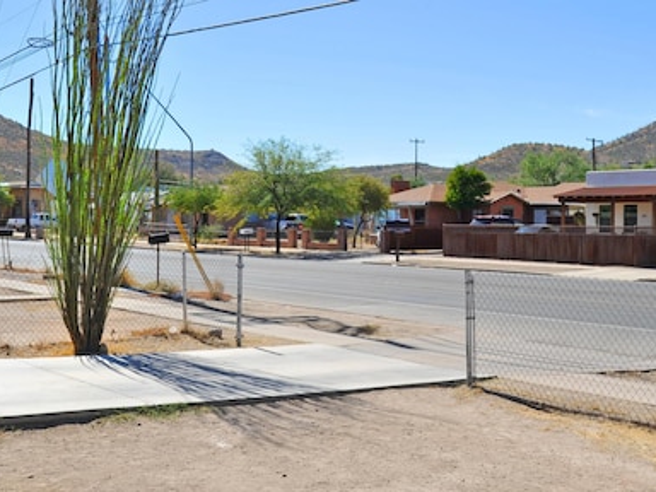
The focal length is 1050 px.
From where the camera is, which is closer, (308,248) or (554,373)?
(554,373)

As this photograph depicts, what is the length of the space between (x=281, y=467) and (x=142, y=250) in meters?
46.3

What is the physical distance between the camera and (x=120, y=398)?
31.6 feet

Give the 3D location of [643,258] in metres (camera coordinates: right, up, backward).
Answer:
(11.79, -0.48, -38.96)

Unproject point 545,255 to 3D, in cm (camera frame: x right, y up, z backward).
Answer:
(883, -38, -4240)

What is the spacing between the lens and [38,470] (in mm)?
7158

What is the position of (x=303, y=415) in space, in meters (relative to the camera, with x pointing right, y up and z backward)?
(-0.21, -1.47, -9.13)

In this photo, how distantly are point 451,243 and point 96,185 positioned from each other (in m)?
35.1

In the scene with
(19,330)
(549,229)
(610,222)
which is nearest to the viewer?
(19,330)

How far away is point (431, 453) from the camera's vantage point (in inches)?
306

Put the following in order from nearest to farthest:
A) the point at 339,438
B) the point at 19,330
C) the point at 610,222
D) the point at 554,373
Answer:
the point at 339,438
the point at 554,373
the point at 19,330
the point at 610,222

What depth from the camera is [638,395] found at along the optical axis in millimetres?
10413

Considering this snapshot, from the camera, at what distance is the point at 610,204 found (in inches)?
2040

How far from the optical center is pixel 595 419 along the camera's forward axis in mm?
9125

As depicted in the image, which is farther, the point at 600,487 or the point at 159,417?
the point at 159,417

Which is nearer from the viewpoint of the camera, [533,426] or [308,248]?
[533,426]

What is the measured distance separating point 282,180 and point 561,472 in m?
45.8

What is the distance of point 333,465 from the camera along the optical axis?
7.35 meters

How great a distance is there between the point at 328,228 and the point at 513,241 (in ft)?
51.4

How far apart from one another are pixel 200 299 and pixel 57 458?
15.0 m

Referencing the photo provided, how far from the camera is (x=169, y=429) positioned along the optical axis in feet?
27.9

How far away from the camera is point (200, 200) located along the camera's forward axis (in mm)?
72387

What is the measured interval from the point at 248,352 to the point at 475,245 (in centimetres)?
3357
